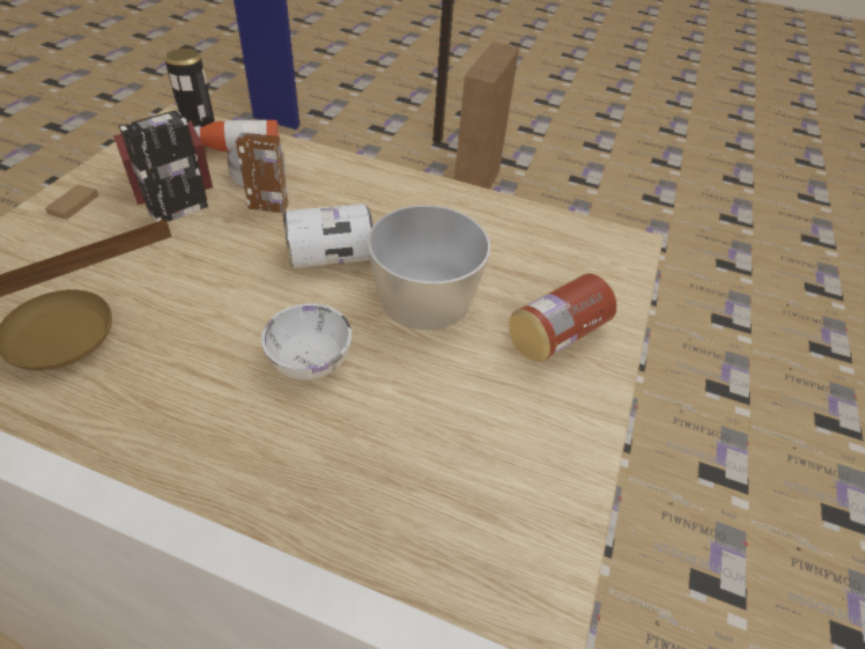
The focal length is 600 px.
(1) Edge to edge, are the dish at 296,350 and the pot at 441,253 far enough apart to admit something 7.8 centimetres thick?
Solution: Nope.
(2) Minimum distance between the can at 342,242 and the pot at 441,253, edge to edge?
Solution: Approx. 1.7 centimetres.
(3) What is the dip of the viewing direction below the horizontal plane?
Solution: Approx. 47 degrees.
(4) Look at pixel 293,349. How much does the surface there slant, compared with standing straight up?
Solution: Approx. 90 degrees.
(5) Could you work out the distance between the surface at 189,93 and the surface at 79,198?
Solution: Approx. 22.9 centimetres.
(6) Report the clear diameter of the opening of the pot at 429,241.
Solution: Approx. 13.8 centimetres.
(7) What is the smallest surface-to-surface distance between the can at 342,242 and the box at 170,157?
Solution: Approx. 14.8 centimetres.
